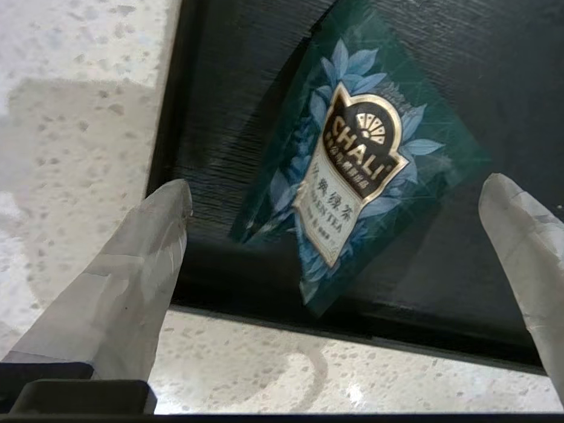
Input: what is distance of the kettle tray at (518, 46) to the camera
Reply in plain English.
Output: I'd say 13.2 cm.
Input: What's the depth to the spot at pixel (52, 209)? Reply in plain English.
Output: It's about 14.5 cm away.
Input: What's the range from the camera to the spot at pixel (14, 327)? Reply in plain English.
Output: Around 16.1 cm.
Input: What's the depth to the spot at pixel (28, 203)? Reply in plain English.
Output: The camera is 14.4 cm from the spot at pixel (28, 203).
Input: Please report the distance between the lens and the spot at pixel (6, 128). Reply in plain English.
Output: Estimated at 13.4 cm.
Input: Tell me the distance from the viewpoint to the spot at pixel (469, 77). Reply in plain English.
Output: I'd estimate 13.5 cm.
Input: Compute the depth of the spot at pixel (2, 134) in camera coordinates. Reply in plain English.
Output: I'd say 13.4 cm.
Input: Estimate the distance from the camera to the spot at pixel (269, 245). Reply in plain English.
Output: Estimated at 15.4 cm.
